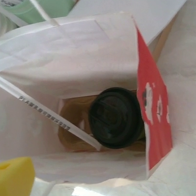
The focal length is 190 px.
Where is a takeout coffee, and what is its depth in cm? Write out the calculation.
Position in the image: (116, 117)
Edge pixels: (107, 89), (122, 147)
Apparent size = √((122 − 107)² + (147 − 89)²) = 60 px
Actual size ≈ 8.5 cm
Depth = focal length × actual size ÷ apparent size = 190 × 8.5 ÷ 60 = 26.9 cm
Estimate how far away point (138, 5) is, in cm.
37.3
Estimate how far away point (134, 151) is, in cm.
33.6
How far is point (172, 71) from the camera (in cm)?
37.4
